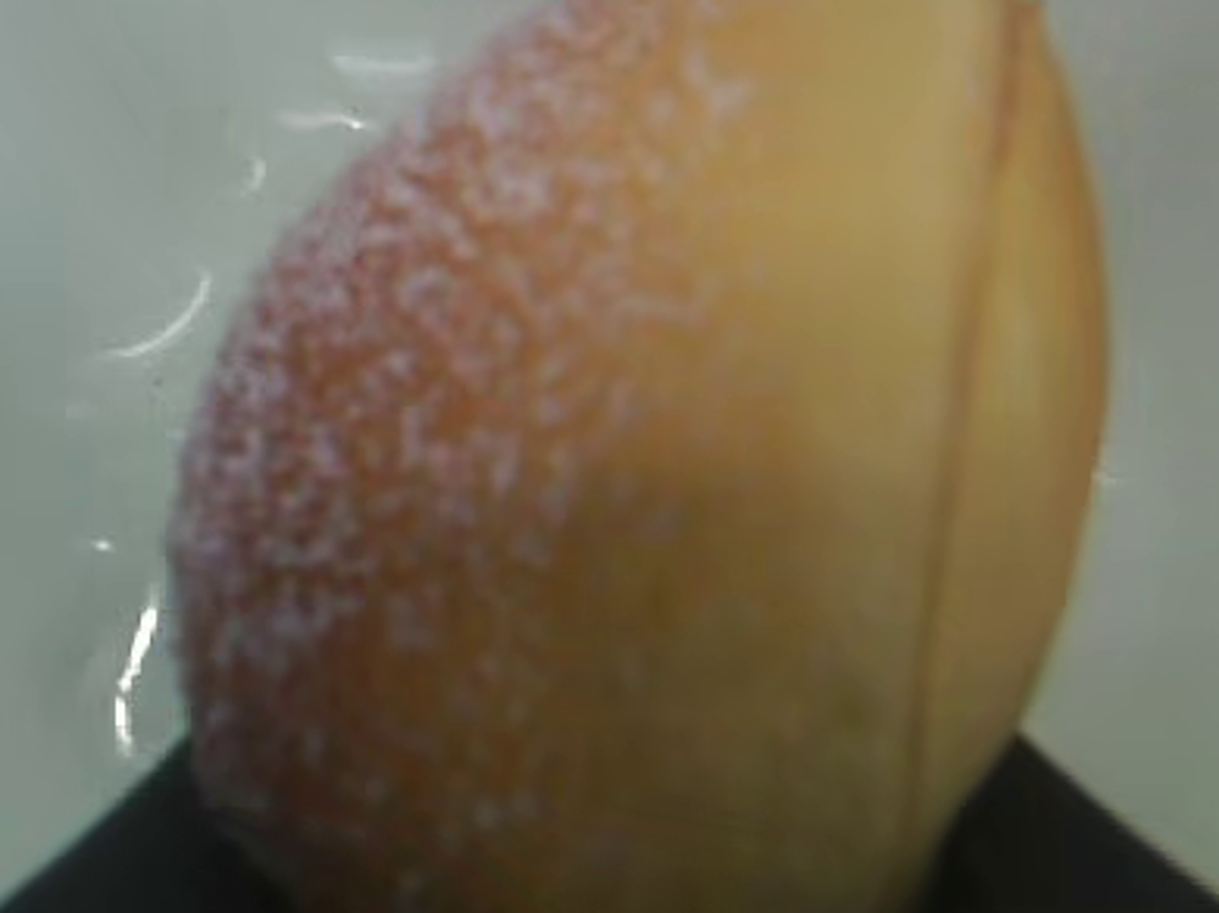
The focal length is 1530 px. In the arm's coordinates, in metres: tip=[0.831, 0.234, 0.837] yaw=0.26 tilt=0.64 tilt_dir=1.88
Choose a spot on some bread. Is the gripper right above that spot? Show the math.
Bread: at (664, 514)
Where the gripper would land: (596, 711)
Offset right in the picture ≈ 0.005 m
Offset up in the picture ≈ 0.009 m
Picture right, in the arm's axes = (cos(yaw), sin(yaw)) = (cos(0.26), sin(0.26)) = (0.966, 0.257)
Picture up, in the arm's axes = (-sin(yaw), cos(yaw)) = (-0.257, 0.966)
Move = offset right × picture right + offset up × picture up = 0.005 × (0.966, 0.257) + 0.009 × (-0.257, 0.966) = (0.003, 0.010) m
New position = tip + move = (0.831, 0.234) + (0.003, 0.010) = (0.834, 0.244) m
Distance to move = √(0.003² + 0.010²) = 0.010 m
Lined up (within 0.02 m)? 0.010 < 0.02, so yes
